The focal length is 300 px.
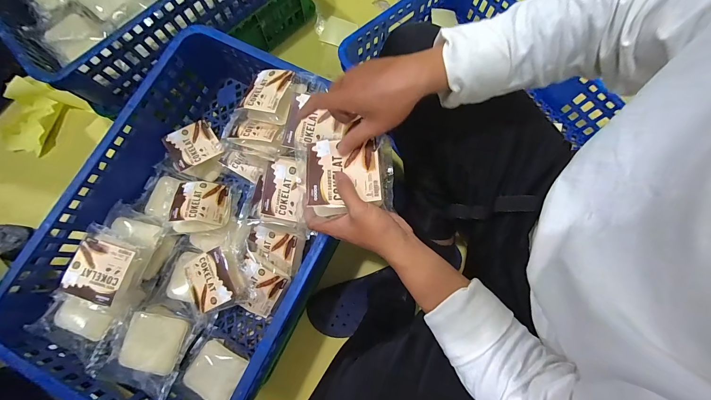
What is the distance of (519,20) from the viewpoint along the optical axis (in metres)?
0.305

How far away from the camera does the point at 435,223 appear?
59.2 cm

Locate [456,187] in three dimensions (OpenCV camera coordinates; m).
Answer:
(0.180, -0.022, 0.531)

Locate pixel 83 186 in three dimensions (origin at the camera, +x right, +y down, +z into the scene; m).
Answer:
(-0.449, -0.023, 0.494)

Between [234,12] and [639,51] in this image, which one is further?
[234,12]

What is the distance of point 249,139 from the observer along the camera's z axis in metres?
0.504

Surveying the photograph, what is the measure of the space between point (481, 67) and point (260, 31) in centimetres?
67.1

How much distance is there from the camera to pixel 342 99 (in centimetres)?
34.3

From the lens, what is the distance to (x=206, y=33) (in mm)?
540

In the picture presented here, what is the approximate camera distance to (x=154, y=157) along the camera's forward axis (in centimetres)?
60.4

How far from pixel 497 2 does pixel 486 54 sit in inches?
22.81

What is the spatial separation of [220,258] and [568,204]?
487 millimetres

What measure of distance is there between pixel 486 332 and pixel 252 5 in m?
0.813

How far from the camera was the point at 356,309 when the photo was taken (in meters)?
0.648

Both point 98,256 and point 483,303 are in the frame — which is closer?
point 483,303

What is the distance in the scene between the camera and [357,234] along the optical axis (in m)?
0.343

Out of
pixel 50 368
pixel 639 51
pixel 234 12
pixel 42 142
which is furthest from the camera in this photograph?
pixel 42 142

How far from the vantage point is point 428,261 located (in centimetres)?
34.4

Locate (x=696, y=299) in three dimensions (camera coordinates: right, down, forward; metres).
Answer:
(0.182, 0.053, 0.160)

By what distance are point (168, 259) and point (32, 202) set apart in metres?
0.546

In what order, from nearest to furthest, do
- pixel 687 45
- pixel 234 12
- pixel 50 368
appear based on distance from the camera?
pixel 687 45 → pixel 50 368 → pixel 234 12

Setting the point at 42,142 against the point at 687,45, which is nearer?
the point at 687,45

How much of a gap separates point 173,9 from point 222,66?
13.5 centimetres
